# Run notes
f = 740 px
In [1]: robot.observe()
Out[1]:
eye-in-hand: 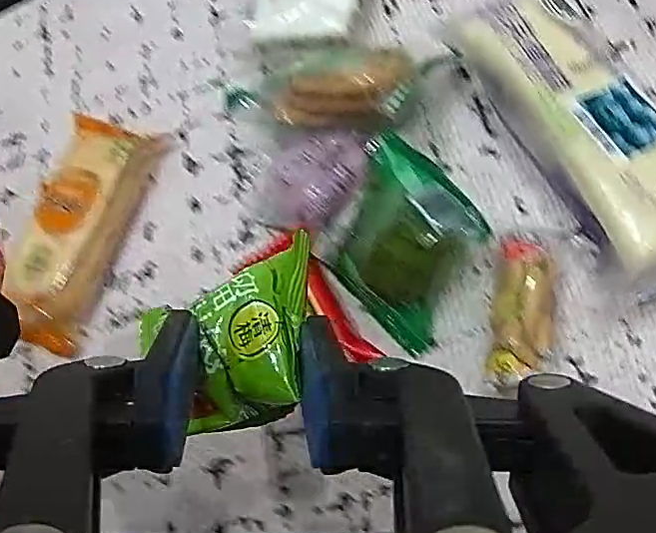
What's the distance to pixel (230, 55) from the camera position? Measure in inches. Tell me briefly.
It's 13.5 inches away.
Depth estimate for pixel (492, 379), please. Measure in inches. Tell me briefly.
It's 8.5 inches away.
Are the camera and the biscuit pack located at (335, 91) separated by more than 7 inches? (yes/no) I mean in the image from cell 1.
Yes.
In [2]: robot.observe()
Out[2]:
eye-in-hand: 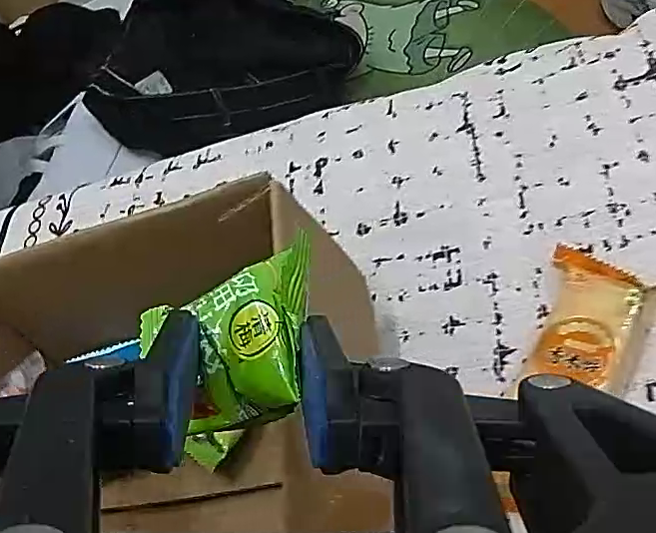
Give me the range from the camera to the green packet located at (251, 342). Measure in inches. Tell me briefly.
I'd estimate 5.3 inches.
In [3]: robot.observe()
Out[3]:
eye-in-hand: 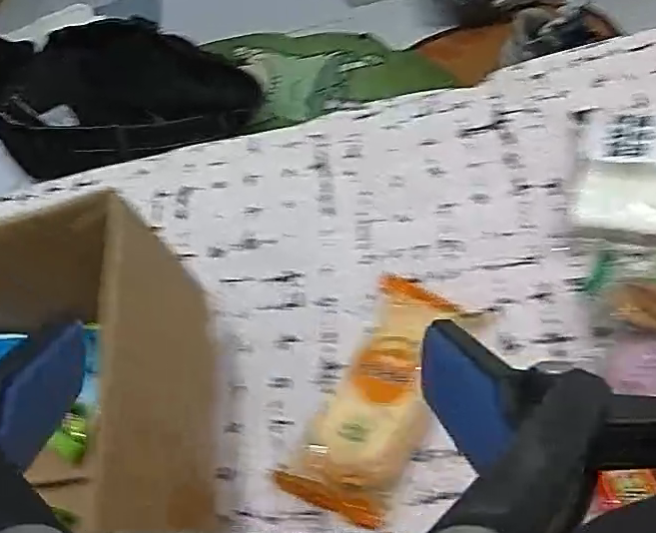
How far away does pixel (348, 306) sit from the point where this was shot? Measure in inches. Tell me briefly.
It's about 14.1 inches away.
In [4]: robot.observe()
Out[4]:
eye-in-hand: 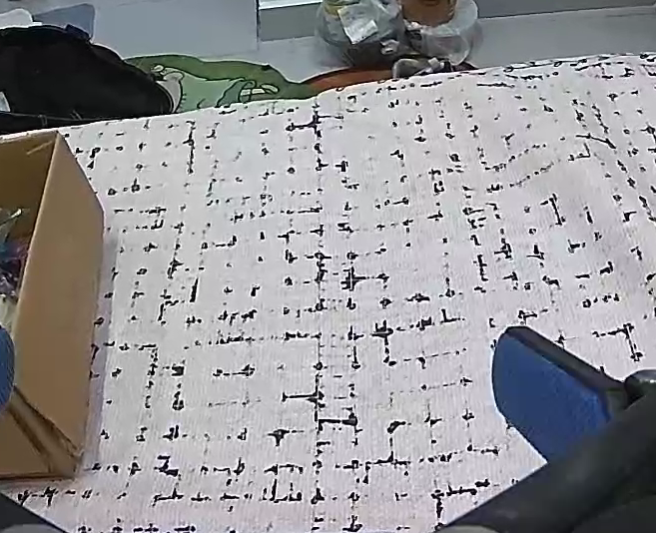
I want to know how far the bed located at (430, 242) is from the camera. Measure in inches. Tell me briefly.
Maybe 19.0 inches.
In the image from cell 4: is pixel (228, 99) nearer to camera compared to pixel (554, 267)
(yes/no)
No.
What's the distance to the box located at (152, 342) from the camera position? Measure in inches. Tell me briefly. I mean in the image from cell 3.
The box located at (152, 342) sits about 10.6 inches away.
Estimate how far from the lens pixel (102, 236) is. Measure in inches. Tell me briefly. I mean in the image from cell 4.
Somewhere near 19.4 inches.
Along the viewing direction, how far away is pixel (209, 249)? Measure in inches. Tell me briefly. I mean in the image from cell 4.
It's roughly 20.1 inches from the lens.
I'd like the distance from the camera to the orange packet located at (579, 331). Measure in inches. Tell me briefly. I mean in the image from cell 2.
That's 10.6 inches.
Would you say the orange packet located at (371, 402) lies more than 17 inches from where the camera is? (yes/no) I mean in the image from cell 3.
No.
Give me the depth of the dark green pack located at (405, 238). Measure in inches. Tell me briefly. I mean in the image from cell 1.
Maybe 9.1 inches.
